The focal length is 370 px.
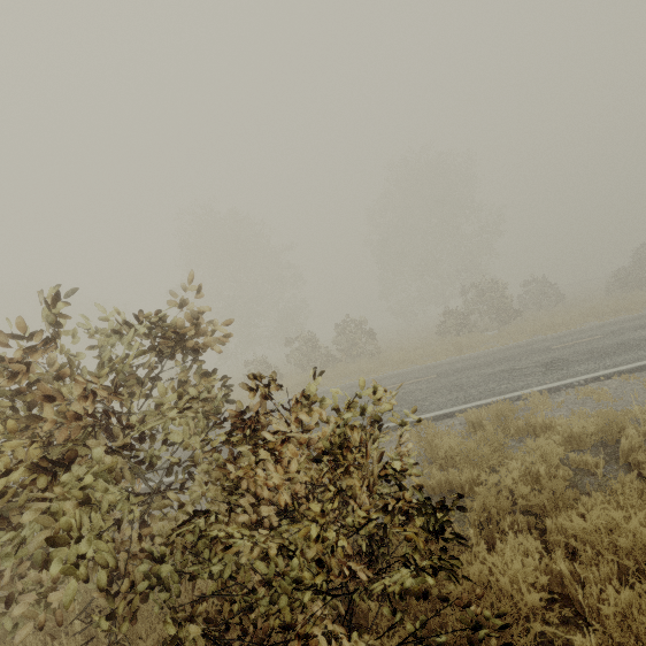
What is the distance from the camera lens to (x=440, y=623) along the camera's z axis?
3.10 metres

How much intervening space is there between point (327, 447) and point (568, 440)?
17.5 feet

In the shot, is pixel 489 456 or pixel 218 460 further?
pixel 489 456

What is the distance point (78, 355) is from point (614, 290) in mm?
34111

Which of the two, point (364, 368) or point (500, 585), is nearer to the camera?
point (500, 585)

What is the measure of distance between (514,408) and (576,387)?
2.42 meters

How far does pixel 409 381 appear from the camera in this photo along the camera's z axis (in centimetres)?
1249

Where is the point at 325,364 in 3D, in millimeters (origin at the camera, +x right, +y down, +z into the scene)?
(130, 2529, 21946)

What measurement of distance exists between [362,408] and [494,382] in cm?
863

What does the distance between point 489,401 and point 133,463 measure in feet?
25.1

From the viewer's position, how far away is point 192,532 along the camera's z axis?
2827 millimetres

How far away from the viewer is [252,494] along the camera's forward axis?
268 cm

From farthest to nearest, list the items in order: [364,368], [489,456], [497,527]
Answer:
[364,368]
[489,456]
[497,527]

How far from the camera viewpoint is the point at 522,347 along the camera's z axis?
46.2ft

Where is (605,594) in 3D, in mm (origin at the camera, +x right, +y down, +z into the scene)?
(2167, 2096, 2871)

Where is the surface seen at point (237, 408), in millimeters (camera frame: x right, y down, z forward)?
(-948, 945, 3999)

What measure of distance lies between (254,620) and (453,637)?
5.07 ft

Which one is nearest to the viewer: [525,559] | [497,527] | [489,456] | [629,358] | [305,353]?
[525,559]

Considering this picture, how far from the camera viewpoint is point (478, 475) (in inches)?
212

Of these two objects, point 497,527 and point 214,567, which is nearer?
point 214,567

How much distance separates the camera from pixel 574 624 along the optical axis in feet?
10.2
